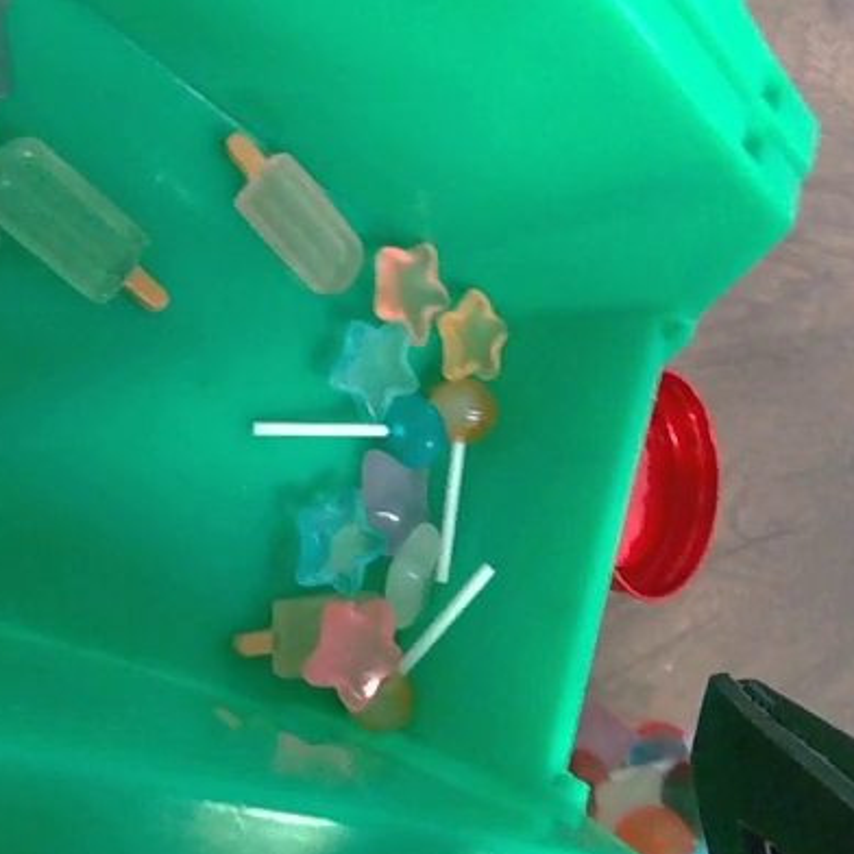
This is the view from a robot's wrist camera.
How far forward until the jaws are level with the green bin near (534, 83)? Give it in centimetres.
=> 6.5
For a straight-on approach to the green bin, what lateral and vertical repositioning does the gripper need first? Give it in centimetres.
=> 2.3 to the right / 6.4 up
